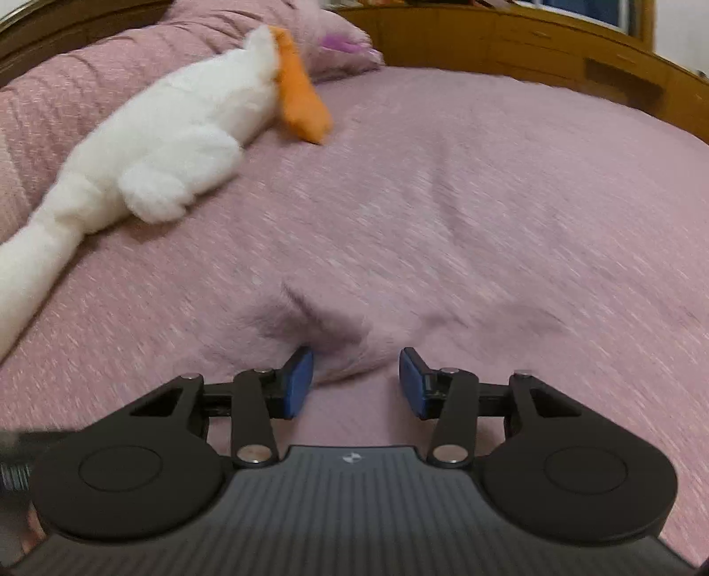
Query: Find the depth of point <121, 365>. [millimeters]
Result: 266mm.
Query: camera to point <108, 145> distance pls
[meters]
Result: The camera is 0.36m from point <108, 145>.
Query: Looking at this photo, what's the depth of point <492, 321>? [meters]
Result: Roughly 0.28m.
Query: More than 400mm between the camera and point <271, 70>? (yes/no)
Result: Yes.
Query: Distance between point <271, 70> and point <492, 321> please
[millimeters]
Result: Approximately 585mm.
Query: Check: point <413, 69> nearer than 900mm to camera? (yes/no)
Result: No.
